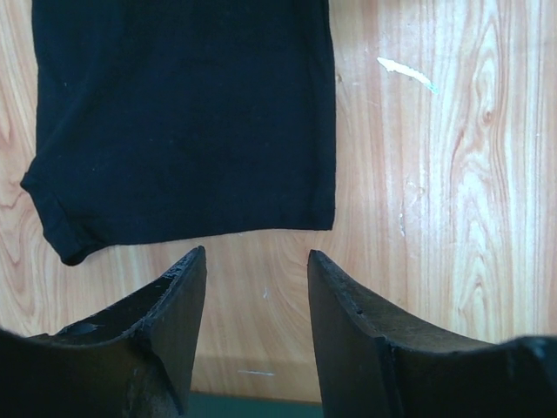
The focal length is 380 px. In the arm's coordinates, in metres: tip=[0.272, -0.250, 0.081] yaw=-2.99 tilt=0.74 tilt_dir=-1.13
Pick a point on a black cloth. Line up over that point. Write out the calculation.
Black cloth: at (184, 124)
Spot straight below the gripper: (287, 221)
Offset right in the picture ≈ -0.060 m
Offset up in the picture ≈ 0.054 m
Picture right, in the arm's axes = (cos(yaw), sin(yaw)) = (cos(-2.99), sin(-2.99)) = (-0.989, -0.151)
Picture up, in the arm's axes = (-sin(yaw), cos(yaw)) = (0.151, -0.989)
Move = offset right * picture right + offset up * picture up = -0.060 * (-0.989, -0.151) + 0.054 * (0.151, -0.989) = (0.067, -0.044) m
New position = tip + move = (0.272, -0.250) + (0.067, -0.044) = (0.339, -0.294) m
Distance to move = sqrt(0.067^2 + (-0.044)^2) = 0.080 m
Already lined up (within 0.02 m)? 0.080 >= 0.02, so no
